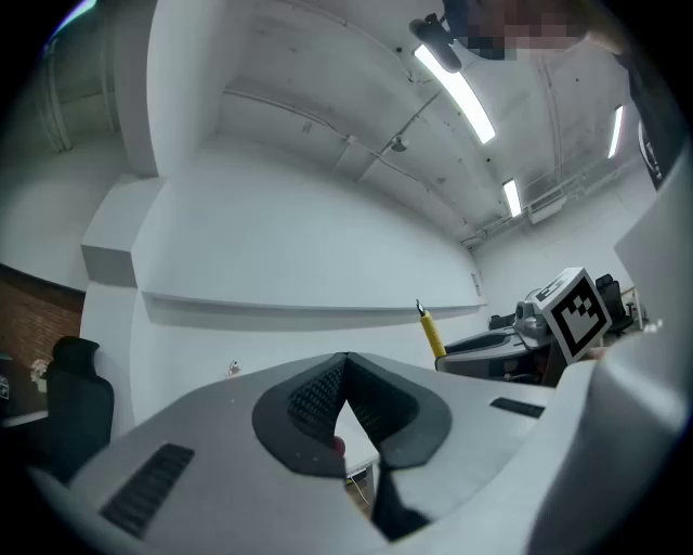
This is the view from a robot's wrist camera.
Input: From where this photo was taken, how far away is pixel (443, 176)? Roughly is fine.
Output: 2.1 m, roughly.
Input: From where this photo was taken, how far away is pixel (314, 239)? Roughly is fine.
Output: 1.2 m, roughly.
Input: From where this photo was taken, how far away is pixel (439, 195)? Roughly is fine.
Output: 2.3 m, roughly.
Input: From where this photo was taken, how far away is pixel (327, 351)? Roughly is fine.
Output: 1.1 m, roughly.
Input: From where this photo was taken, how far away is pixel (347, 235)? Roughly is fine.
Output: 1.4 m, roughly.
